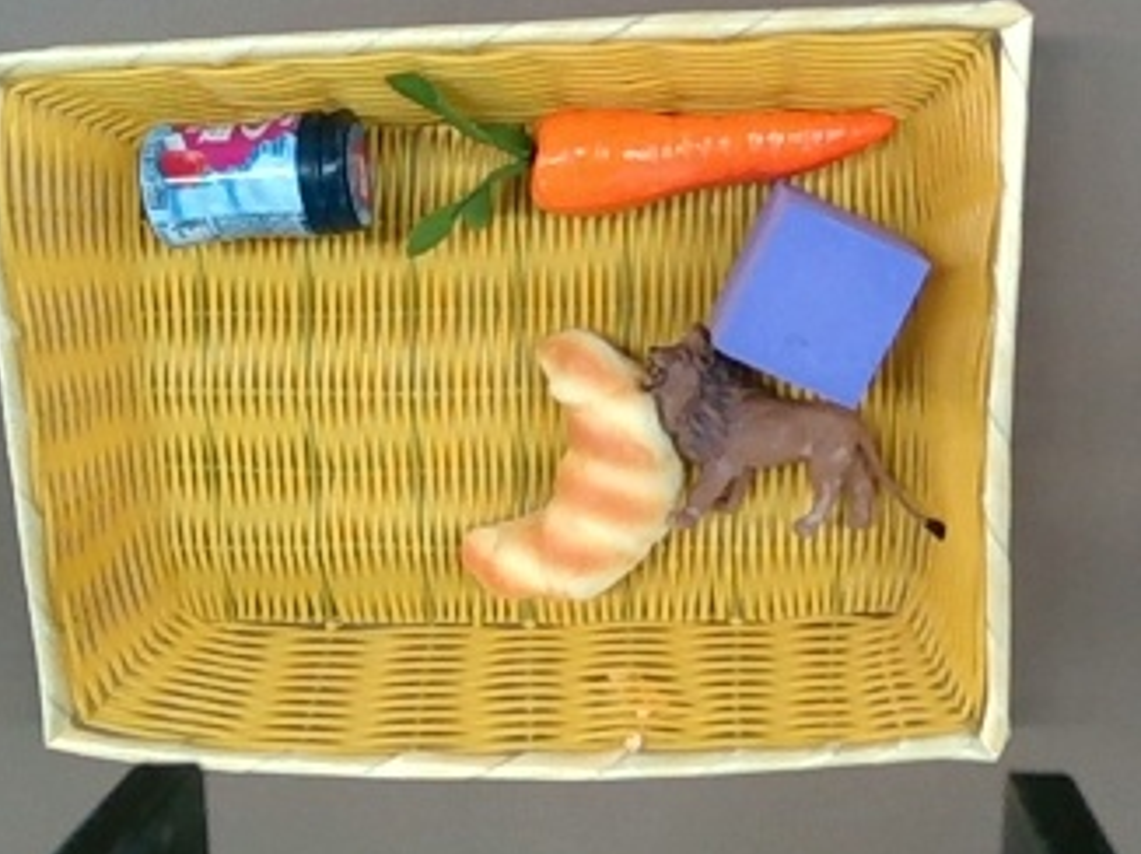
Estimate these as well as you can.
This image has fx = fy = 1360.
Input: Does the yellow basket have a width larger than 20 cm?
Output: yep
Input: Report the depth value at the yellow basket. Roughly is fine.
Output: 57 cm
Input: Estimate depth: the toy carrot. Roughly is fine.
Output: 52 cm
